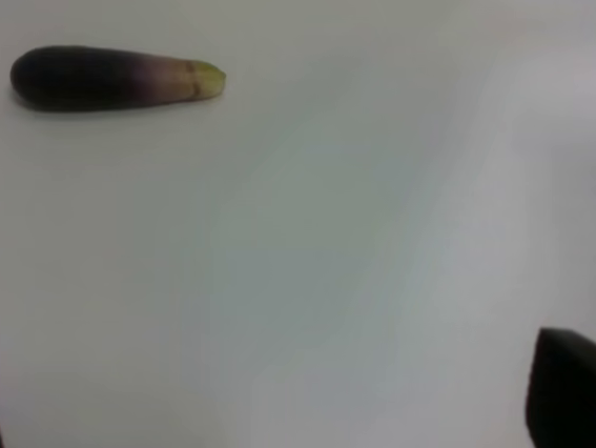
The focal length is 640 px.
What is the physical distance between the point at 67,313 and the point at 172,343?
0.227 feet

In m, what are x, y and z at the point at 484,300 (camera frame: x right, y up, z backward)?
(0.121, -0.050, -0.418)

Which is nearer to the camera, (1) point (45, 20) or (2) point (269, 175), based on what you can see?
(2) point (269, 175)

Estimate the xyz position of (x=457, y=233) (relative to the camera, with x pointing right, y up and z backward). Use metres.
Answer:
(0.111, -0.007, -0.448)

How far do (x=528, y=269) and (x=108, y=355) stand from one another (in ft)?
0.906

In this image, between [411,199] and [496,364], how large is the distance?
13.2 cm

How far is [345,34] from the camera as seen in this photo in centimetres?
56.7

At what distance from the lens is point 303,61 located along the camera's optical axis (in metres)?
0.544

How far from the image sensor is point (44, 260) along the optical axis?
0.425 meters

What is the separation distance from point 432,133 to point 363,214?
9.8 cm

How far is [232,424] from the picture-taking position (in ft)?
1.201

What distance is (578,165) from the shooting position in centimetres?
48.8

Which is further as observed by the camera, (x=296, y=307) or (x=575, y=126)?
(x=575, y=126)

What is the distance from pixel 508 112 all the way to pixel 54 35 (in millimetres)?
378

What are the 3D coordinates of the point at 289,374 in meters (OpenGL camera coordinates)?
(-0.005, -0.090, -0.384)

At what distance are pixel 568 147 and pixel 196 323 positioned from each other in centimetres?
31.2

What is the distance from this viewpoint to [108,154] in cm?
47.9

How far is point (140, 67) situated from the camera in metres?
0.484

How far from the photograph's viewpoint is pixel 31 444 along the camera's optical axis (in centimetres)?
35.6

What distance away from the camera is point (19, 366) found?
0.382m

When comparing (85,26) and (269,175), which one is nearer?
(269,175)
